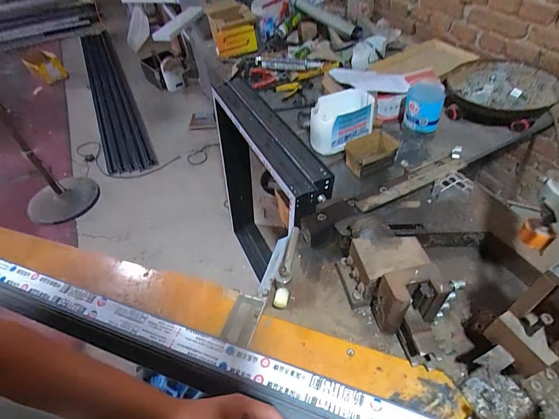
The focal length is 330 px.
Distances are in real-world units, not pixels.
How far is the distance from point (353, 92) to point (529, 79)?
1.955 feet

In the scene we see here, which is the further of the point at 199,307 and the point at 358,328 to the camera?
the point at 199,307

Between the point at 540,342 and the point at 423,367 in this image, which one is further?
the point at 423,367

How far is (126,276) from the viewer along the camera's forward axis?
654 mm

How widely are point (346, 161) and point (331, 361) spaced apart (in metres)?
0.664

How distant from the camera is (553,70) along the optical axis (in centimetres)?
110.6

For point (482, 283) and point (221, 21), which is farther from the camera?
point (221, 21)

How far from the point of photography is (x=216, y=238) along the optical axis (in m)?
1.942

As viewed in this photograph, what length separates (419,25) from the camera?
1.547 metres

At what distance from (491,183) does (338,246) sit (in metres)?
1.204

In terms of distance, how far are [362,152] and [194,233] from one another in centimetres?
131.2

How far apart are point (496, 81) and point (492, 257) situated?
75.9 centimetres

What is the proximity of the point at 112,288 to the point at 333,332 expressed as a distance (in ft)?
1.413

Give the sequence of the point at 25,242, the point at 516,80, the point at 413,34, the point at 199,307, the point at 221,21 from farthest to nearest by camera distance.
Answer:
the point at 221,21
the point at 413,34
the point at 516,80
the point at 25,242
the point at 199,307

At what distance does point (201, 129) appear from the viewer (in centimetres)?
273.3

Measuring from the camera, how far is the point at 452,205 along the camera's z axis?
0.640 metres

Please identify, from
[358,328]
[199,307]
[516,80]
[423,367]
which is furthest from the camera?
[516,80]

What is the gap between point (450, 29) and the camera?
1.425 m

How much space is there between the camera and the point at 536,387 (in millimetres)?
444

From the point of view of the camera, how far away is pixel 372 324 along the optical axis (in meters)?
0.549

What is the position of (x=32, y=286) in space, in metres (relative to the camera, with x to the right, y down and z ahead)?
(-0.432, 0.135, 0.572)

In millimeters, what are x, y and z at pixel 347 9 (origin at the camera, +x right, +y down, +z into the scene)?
(389, -1135, 1861)

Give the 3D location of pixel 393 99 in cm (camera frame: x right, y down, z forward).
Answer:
(39.1, -37.8, 111.4)
